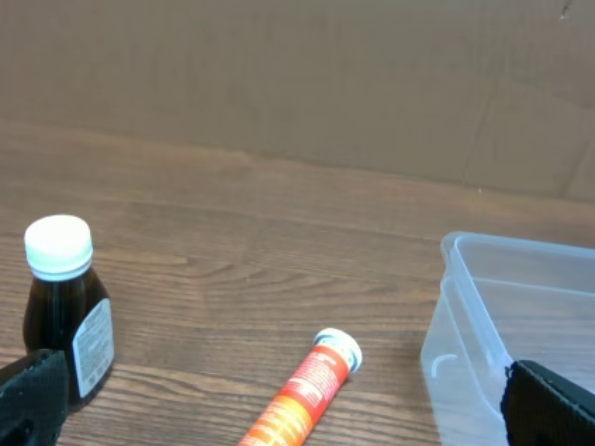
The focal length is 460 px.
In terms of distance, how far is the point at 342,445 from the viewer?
267 millimetres

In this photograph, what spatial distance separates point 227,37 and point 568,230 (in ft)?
1.545

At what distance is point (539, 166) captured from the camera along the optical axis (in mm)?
614

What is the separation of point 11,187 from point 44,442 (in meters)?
0.445

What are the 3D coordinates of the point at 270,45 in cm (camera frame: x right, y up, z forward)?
(-3.2, 21.3, 54.3)

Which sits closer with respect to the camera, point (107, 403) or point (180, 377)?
point (107, 403)

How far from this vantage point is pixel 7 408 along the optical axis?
0.074 m

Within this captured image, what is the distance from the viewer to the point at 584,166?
0.612 m

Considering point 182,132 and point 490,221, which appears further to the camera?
point 182,132

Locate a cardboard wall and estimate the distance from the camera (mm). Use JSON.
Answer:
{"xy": [283, 58], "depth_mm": 551}

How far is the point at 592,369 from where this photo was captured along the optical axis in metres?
0.351

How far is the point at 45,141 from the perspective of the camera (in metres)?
0.553

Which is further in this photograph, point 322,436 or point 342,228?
point 342,228

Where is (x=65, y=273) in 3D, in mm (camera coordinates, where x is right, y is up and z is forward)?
(-112, -25, 218)

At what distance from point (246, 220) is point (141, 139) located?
0.232 meters

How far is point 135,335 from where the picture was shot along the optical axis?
313mm

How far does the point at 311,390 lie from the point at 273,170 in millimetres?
356

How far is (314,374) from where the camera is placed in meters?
0.271
